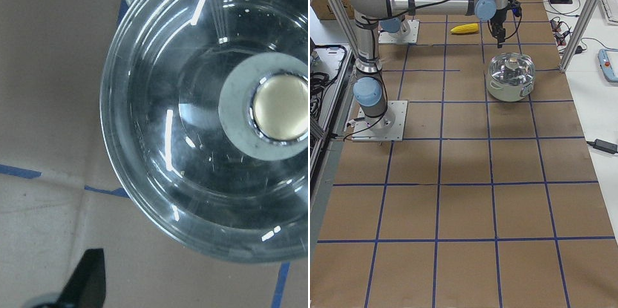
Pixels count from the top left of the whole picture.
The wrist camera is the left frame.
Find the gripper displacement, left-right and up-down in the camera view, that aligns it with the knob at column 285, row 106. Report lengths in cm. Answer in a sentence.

The in-plane displacement between the gripper axis and the knob at column 285, row 106 amounts to 4.7 centimeters to the right and 6.7 centimeters up.

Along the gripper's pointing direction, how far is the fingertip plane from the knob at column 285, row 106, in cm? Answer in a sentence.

Ignoring sideways offset, the knob at column 285, row 106 is ahead of the fingertips along the approach axis by 4.4 centimeters.

